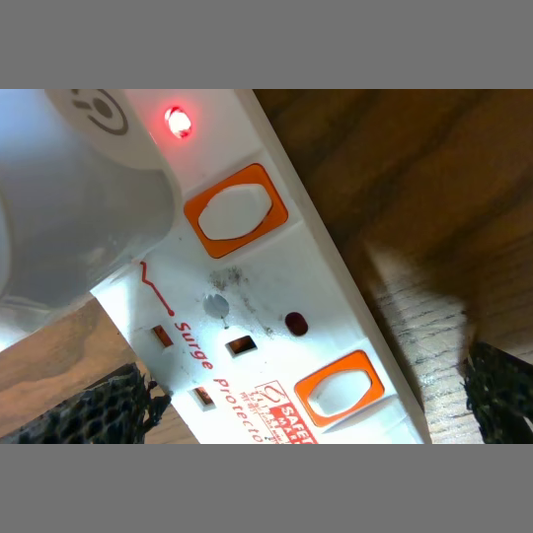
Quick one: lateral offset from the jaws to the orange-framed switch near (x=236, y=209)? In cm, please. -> Left 1.3 centimeters
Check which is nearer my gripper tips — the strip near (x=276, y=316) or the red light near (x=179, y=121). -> The strip
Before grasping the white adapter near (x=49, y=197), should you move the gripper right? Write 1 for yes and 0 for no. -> 0
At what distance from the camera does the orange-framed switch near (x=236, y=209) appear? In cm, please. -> Approx. 7.4 centimeters
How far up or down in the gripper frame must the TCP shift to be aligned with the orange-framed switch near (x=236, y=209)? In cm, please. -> Up 5.2 centimeters
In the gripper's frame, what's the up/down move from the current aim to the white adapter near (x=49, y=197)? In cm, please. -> Up 6.1 centimeters
